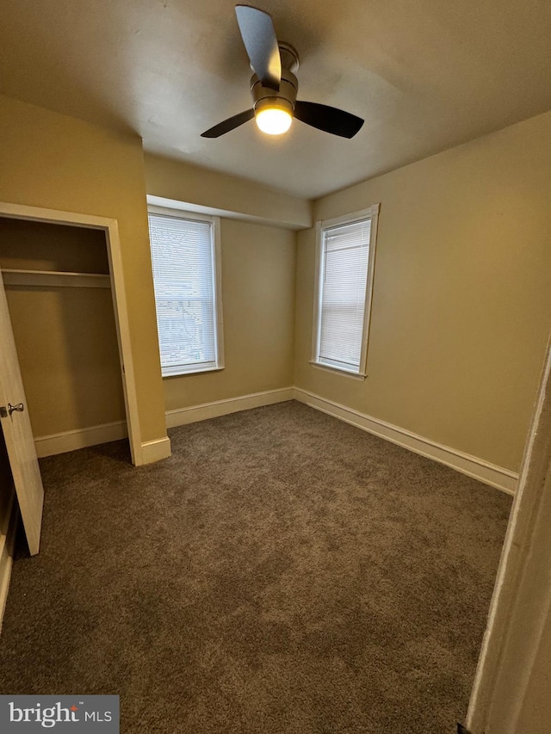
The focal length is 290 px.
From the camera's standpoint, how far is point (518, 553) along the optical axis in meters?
0.43

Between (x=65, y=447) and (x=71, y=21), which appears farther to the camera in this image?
(x=65, y=447)

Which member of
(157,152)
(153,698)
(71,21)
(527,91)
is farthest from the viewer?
(157,152)

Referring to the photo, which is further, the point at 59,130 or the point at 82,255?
the point at 82,255

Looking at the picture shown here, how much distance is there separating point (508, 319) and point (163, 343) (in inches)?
123

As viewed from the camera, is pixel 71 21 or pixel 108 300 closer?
pixel 71 21

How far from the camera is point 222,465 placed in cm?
261

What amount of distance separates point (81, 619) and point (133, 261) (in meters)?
2.24

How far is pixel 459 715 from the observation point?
1.03 metres

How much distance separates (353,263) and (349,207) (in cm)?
59

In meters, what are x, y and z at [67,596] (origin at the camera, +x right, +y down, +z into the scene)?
(-1.02, 1.13, 1.44)

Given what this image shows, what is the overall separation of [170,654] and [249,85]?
287 centimetres

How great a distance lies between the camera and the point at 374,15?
1261 millimetres

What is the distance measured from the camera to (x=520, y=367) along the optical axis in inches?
84.2

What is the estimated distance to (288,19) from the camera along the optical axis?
1274 millimetres

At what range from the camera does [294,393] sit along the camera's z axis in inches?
170

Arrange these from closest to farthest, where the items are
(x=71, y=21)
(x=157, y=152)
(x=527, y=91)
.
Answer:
1. (x=71, y=21)
2. (x=527, y=91)
3. (x=157, y=152)

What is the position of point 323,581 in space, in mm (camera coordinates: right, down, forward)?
(251, 1125, 1531)

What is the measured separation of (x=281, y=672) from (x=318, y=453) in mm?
1754

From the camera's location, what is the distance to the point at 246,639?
1265 millimetres

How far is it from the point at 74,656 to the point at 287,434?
89.4 inches

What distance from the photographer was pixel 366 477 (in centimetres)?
245

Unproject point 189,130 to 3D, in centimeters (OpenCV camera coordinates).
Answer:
(-63, -173, 213)
